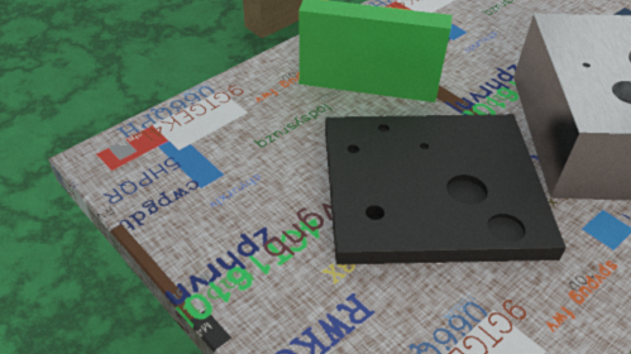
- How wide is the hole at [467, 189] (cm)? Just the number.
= 3
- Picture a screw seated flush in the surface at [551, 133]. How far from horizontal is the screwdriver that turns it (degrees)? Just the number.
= 0
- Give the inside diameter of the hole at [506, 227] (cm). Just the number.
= 3
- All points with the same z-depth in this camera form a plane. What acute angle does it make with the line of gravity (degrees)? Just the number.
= 46
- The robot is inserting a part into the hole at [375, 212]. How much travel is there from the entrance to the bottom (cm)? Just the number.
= 1
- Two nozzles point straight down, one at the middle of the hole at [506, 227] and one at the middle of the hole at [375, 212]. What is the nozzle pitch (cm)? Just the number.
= 10
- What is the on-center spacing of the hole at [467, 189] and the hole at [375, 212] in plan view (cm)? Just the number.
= 8
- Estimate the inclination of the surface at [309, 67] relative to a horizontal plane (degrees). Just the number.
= 90
